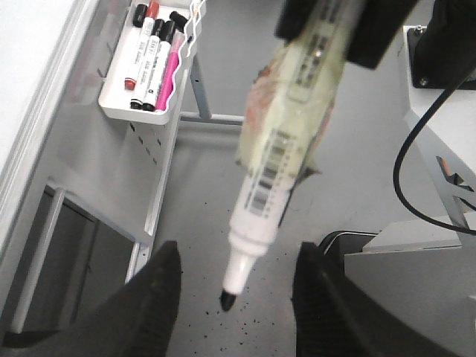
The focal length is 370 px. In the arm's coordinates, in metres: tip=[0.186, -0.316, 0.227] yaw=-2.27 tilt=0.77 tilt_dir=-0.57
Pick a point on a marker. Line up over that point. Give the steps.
Marker: pixel (286, 148)
Spot straight below the gripper: (237, 267)
Offset right in the picture ≈ 0.015 m
Offset up in the picture ≈ 0.027 m
Picture right, in the arm's axes = (cos(yaw), sin(yaw)) = (cos(-2.27), sin(-2.27)) = (-0.644, -0.765)
Picture up, in the arm's axes = (-sin(yaw), cos(yaw)) = (0.765, -0.644)
Move = offset right × picture right + offset up × picture up = 0.015 × (-0.644, -0.765) + 0.027 × (0.765, -0.644) = (0.011, -0.029) m
Target = tip + move = (0.186, -0.316) + (0.011, -0.029) = (0.197, -0.345) m
Length of the move = √(0.011² + (-0.029)²) = 0.031 m
Lined up before the move (within 0.02 m)? 0.031 ≥ 0.02, so no
